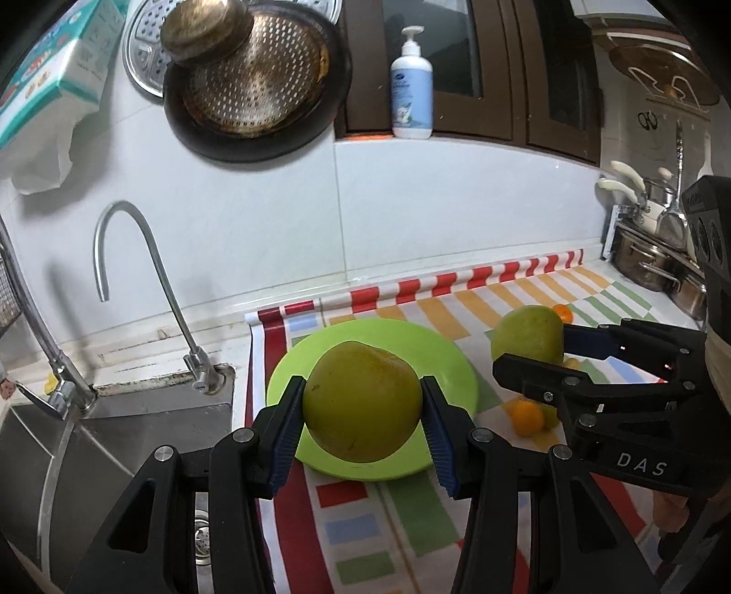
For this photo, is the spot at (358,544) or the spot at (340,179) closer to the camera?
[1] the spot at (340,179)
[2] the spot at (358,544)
[2] the spot at (358,544)
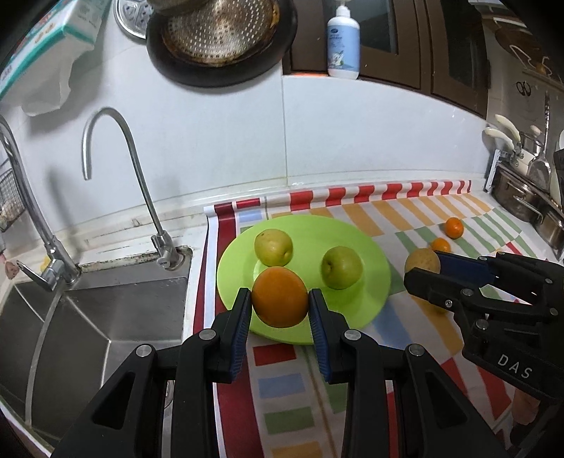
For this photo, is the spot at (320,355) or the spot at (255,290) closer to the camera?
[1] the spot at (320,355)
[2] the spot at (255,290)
[1] the spot at (320,355)
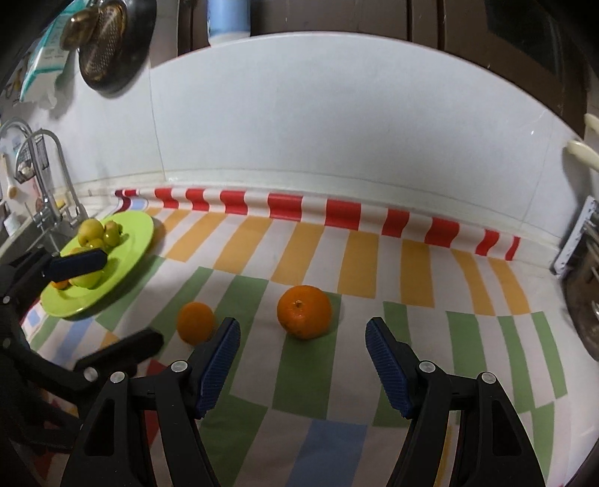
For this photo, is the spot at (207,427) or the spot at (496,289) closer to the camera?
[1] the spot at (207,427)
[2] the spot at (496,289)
[1] the spot at (207,427)
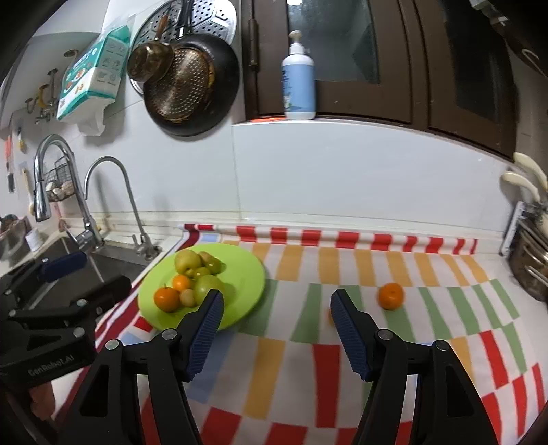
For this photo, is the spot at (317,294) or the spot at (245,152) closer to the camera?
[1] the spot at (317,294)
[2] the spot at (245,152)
[1] the spot at (317,294)
